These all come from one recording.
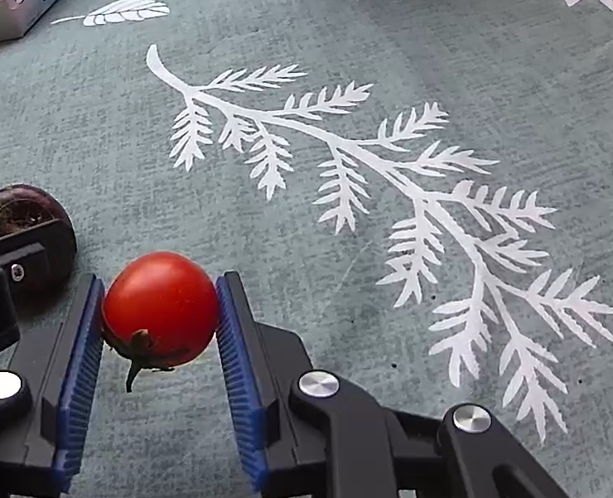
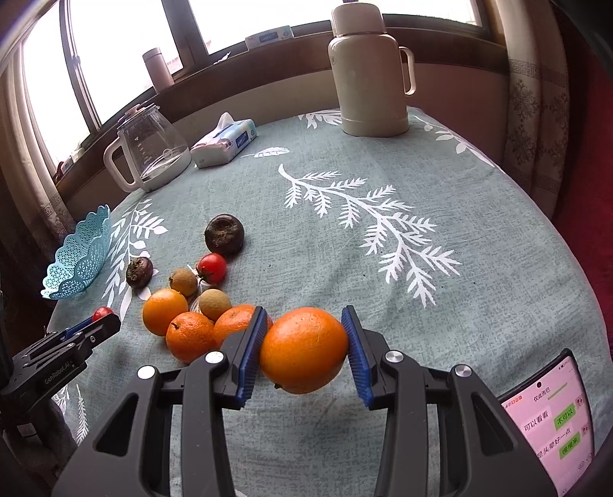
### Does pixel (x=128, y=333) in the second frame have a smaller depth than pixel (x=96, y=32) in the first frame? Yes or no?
Yes

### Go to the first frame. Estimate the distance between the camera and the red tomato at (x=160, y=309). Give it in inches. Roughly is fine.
About 4 inches

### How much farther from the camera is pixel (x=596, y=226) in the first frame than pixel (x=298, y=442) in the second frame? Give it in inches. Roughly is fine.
3 inches

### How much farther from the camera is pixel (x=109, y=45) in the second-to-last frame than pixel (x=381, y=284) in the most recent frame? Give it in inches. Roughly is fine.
4 inches

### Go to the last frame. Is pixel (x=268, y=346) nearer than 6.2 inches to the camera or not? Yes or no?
Yes

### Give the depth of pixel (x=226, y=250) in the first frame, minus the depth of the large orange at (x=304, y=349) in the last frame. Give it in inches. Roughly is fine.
4 inches

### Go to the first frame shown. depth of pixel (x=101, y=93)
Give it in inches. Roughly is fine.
About 10 inches

